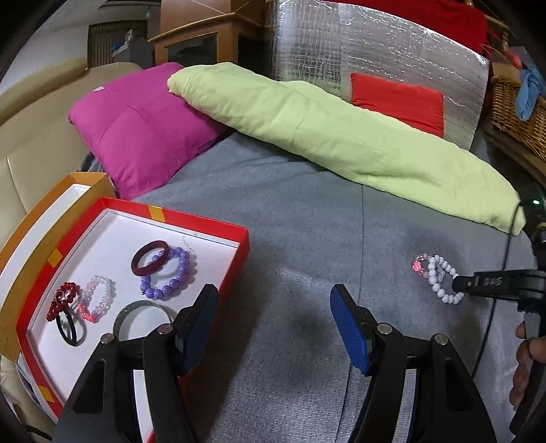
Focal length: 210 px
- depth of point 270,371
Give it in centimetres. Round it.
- I'd say 13 cm.
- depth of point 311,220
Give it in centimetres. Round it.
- I'd say 26 cm.
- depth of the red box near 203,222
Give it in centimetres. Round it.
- I'd say 21 cm.
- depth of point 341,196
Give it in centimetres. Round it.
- I'd say 31 cm.
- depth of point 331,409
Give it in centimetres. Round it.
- I'd say 11 cm.
